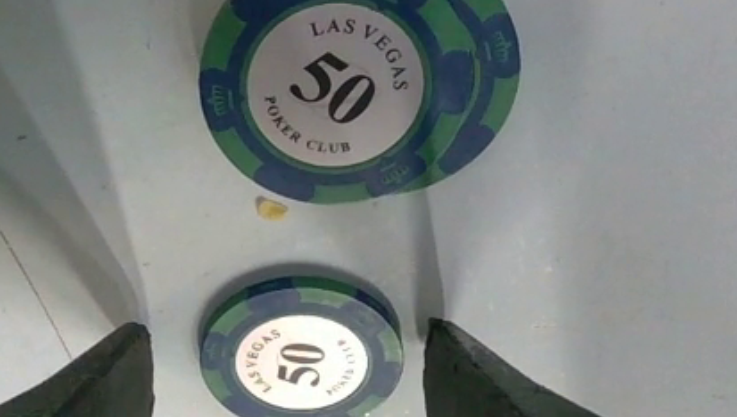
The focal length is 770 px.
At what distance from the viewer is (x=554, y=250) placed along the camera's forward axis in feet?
0.466

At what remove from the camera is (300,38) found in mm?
109

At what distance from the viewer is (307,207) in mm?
133

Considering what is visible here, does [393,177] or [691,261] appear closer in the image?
[393,177]

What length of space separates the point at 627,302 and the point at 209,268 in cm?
7.9

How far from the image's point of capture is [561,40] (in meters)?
0.120

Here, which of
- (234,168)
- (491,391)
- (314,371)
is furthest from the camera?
(314,371)

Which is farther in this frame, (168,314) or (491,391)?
(168,314)

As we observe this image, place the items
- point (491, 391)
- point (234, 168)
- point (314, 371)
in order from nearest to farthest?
point (491, 391)
point (234, 168)
point (314, 371)

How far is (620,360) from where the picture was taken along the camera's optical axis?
0.522 ft

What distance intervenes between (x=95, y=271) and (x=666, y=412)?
0.401ft

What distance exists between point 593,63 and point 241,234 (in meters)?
0.064

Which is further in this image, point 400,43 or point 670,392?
point 670,392

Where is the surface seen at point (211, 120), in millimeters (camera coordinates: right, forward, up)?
(-24, 115, 13)

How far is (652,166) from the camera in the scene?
13.4 cm

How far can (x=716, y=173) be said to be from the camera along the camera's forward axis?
0.444 feet

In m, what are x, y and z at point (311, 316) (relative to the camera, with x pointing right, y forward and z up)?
(-0.011, 0.143, -0.020)

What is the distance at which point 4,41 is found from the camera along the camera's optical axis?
11.2cm

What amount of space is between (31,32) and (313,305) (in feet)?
0.221

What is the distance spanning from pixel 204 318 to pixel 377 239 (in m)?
0.037

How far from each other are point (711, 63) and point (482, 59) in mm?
36

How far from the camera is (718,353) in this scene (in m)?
0.159

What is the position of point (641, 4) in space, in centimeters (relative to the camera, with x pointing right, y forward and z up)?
(3.9, 11.8, 2.9)
